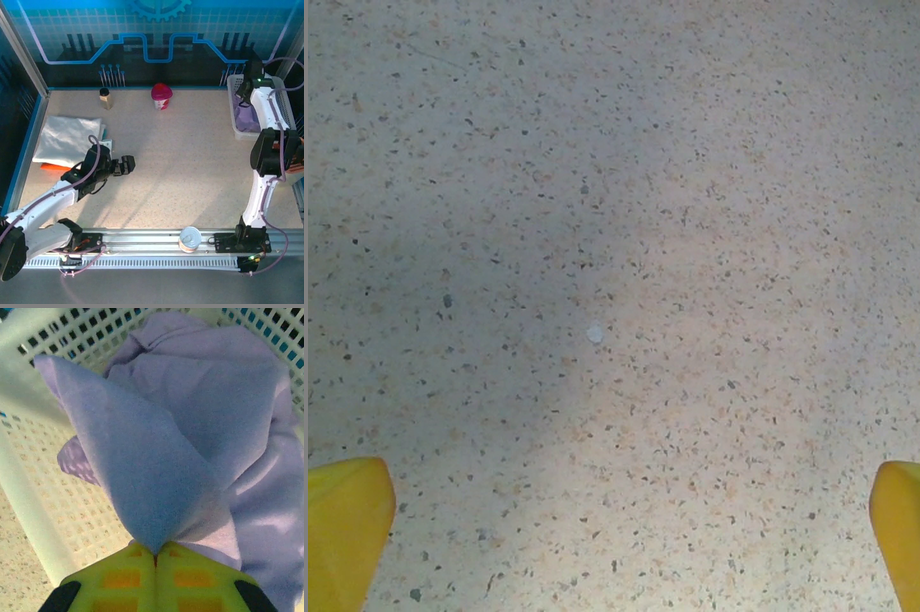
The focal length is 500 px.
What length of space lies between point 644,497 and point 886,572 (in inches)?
5.45

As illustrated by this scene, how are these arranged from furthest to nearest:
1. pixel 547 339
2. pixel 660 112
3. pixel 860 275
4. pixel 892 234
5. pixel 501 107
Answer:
pixel 892 234 → pixel 860 275 → pixel 660 112 → pixel 501 107 → pixel 547 339

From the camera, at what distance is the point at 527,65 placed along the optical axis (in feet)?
0.812

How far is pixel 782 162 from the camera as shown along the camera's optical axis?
299 mm

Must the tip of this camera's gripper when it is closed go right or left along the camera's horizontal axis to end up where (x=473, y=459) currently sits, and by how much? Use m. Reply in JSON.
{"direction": "left", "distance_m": 0.056}

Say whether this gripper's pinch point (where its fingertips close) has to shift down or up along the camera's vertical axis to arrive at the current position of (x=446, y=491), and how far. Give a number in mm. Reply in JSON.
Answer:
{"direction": "down", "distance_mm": 33}

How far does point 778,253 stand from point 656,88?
115mm

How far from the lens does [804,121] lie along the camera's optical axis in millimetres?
318

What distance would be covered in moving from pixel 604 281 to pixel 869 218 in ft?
0.641

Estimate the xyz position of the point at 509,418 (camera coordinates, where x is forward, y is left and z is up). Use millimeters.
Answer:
(196, 41, -44)

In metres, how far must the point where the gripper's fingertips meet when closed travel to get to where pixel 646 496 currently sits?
0.125

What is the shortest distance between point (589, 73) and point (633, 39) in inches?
1.66

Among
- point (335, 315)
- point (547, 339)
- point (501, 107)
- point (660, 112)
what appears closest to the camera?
point (335, 315)

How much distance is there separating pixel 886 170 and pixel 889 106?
61 millimetres

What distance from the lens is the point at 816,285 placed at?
0.920 ft

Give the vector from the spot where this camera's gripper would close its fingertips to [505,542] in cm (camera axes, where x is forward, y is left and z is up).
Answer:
(9.0, 4.3, -5.3)

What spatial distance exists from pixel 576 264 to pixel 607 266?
0.015 m

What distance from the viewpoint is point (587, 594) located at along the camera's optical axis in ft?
0.619

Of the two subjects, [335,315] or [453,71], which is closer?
[335,315]

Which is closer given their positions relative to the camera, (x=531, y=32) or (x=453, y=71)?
(x=453, y=71)

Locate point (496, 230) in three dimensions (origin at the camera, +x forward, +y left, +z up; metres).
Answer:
(0.217, 0.051, 0.033)

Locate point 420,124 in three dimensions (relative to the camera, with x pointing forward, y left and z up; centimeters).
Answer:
(21.7, 8.4, 7.9)

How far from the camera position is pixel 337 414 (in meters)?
0.175

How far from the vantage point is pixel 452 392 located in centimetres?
19.1

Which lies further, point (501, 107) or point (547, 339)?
point (501, 107)

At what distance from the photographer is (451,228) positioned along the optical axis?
20.9 centimetres

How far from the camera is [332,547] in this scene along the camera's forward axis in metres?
0.077
